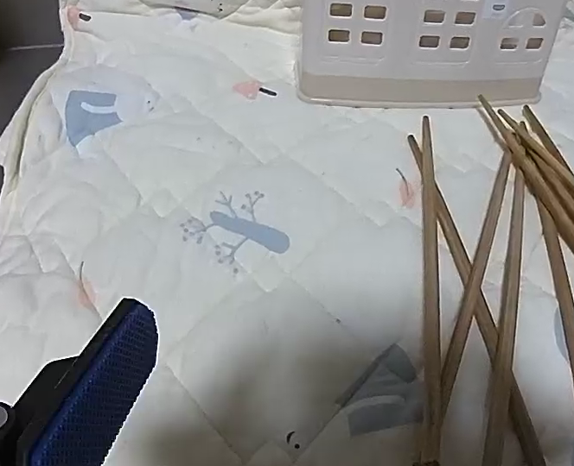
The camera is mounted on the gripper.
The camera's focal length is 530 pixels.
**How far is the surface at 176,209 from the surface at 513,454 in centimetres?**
21

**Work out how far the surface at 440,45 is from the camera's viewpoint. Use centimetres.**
33

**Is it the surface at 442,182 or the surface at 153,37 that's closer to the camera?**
surface at 442,182

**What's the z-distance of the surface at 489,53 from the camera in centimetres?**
34

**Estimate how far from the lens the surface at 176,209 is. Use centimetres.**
30

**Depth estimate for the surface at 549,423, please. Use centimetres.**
21

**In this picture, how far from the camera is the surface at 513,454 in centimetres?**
20

